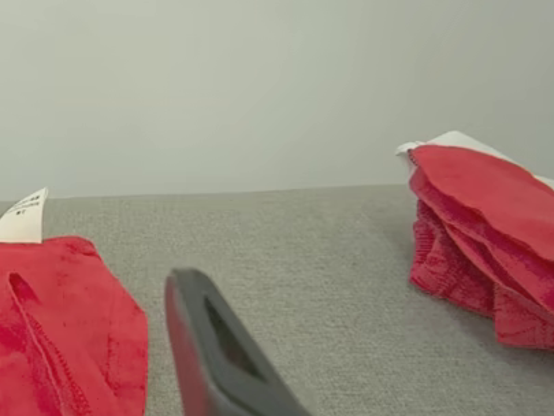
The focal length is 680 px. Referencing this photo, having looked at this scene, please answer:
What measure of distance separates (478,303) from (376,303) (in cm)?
4.4

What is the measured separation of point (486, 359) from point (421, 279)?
0.181 feet

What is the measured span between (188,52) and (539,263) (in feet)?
1.311

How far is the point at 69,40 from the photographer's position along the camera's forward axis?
1.949ft

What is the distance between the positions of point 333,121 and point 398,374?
1.315 feet

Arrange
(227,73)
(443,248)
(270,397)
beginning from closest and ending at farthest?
(270,397)
(443,248)
(227,73)

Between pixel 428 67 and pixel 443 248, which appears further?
pixel 428 67

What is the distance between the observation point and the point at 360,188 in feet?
1.721

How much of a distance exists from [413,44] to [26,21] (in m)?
0.344

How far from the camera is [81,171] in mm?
640

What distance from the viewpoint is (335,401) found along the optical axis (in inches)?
11.26

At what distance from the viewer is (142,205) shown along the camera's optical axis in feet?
1.505

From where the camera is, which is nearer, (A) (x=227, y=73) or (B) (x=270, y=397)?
(B) (x=270, y=397)

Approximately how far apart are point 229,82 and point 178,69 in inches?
1.91

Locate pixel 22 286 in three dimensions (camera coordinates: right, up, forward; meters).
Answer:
(-0.108, -0.033, 0.276)

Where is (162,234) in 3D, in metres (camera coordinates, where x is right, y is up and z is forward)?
(-0.068, -0.015, 0.410)

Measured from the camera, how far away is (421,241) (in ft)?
1.292

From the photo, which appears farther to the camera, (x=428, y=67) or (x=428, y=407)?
(x=428, y=67)

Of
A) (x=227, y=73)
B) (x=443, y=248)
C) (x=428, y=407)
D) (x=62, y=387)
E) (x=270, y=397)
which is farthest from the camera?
(x=227, y=73)

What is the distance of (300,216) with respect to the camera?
17.84 inches

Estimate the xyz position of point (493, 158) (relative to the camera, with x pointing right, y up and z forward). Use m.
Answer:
(0.109, 0.025, 0.406)

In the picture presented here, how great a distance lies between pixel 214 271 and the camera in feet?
1.211

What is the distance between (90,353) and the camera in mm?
259
